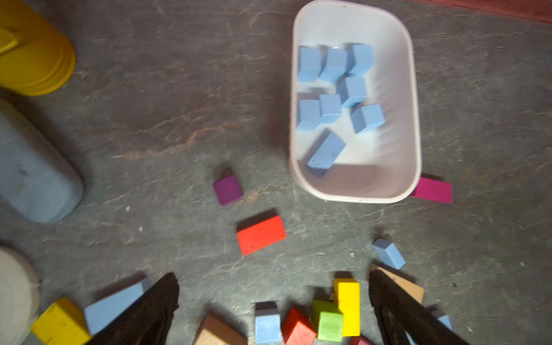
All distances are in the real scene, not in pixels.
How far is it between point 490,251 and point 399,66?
31.0 centimetres

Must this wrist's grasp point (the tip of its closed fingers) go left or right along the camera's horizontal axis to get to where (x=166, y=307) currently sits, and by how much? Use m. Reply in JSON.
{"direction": "left", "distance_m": 0.047}

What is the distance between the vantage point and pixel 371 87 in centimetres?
31.5

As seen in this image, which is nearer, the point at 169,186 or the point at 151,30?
the point at 169,186

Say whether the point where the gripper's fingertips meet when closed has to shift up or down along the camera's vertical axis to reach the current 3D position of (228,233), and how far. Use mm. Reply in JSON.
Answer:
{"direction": "down", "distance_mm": 26}

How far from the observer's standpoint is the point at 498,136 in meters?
0.343

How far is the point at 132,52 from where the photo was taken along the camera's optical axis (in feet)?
0.901

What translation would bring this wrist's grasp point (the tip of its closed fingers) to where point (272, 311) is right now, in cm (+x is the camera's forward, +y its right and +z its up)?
(14.8, -0.1, -11.5)

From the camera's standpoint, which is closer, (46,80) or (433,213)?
(46,80)

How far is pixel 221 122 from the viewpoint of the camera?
10.94 inches

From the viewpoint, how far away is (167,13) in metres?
0.290

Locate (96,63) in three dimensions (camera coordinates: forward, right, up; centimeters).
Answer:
(26.6, -24.4, 13.9)

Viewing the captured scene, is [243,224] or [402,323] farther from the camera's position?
[243,224]

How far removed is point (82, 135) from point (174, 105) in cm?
11.9

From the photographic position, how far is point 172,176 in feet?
0.847

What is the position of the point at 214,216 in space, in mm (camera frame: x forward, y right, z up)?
(258, -78, -57)

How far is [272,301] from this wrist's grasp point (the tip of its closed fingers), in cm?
19.2

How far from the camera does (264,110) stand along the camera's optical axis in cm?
28.9

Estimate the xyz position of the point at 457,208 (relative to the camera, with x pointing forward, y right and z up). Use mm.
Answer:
(312, 297, -56)

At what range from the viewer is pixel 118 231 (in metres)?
0.240

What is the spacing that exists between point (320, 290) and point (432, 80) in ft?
1.246

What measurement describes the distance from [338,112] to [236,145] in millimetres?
150

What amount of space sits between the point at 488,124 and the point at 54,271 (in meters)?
0.675

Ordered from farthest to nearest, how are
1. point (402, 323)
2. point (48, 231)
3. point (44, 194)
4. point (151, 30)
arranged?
point (151, 30) → point (48, 231) → point (44, 194) → point (402, 323)

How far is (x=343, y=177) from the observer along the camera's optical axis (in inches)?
11.44

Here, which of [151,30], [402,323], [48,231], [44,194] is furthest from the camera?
[151,30]

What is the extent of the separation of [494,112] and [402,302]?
471 mm
